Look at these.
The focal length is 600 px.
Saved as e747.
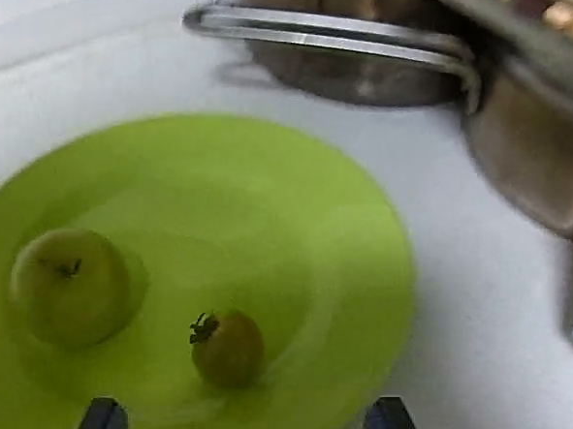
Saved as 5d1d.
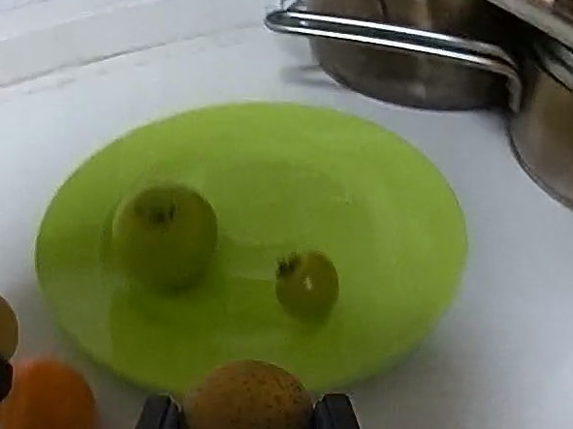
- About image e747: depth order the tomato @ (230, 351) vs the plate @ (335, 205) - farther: plate
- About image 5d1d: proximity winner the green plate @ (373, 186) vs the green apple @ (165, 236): green apple
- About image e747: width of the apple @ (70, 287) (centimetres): 4.7
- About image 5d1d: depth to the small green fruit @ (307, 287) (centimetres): 25.8
